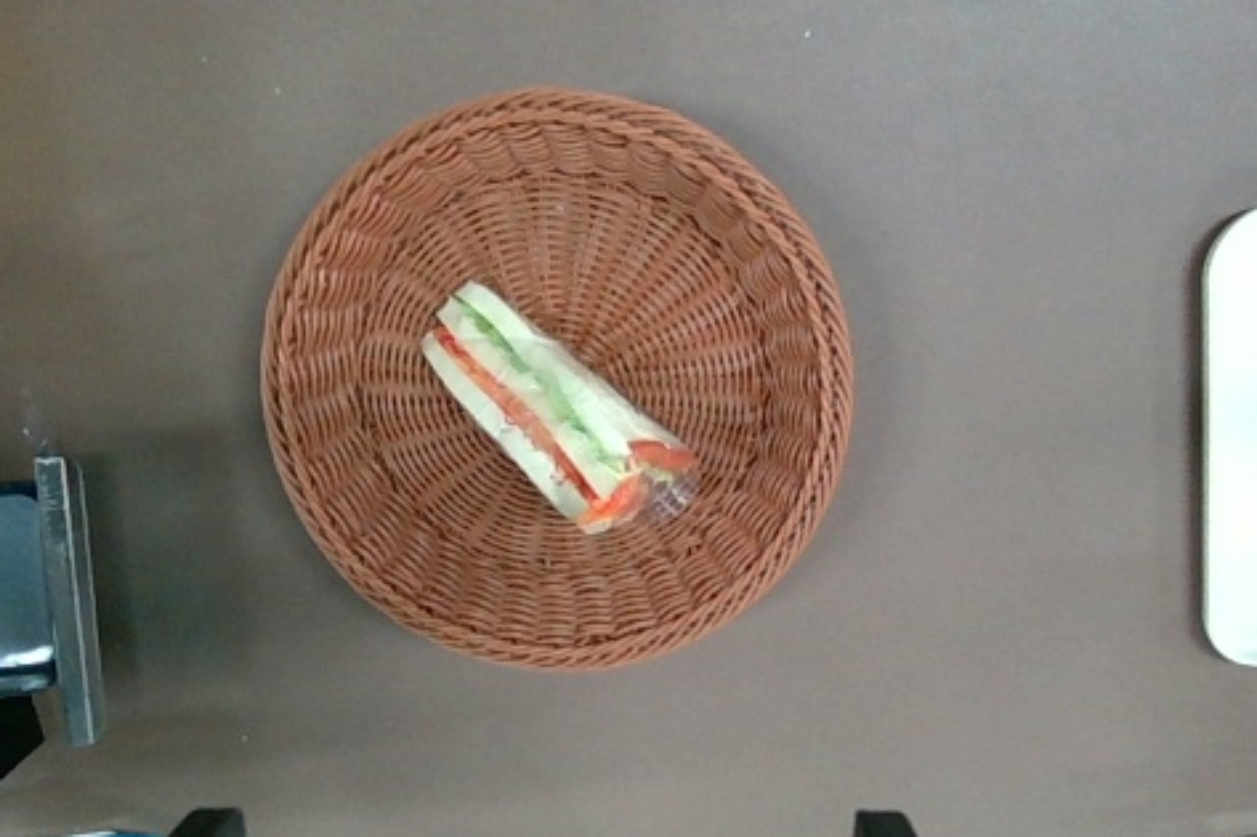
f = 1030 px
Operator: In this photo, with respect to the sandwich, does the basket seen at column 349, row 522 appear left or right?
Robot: left
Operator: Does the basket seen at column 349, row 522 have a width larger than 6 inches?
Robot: Yes.
